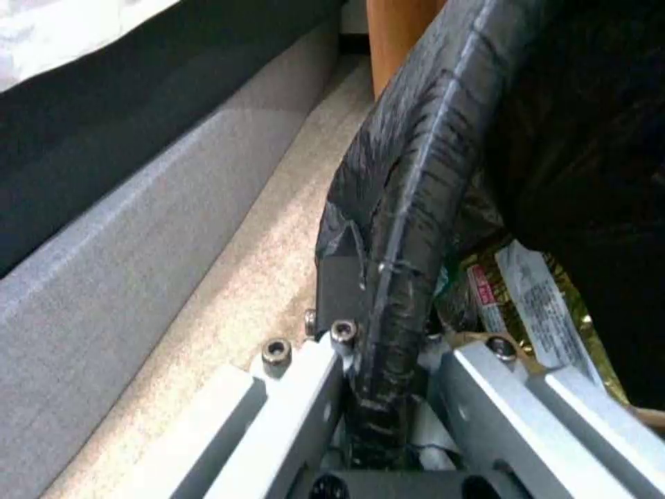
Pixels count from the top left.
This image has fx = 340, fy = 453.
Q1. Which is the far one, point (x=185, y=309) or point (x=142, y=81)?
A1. point (x=185, y=309)

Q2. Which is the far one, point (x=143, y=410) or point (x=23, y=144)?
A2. point (x=143, y=410)

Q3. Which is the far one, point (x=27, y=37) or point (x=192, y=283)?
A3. point (x=192, y=283)

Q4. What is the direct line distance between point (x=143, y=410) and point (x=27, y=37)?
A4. 35.0cm

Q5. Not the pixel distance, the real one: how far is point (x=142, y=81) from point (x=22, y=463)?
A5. 37.2cm

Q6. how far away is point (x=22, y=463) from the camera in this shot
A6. 38.6cm

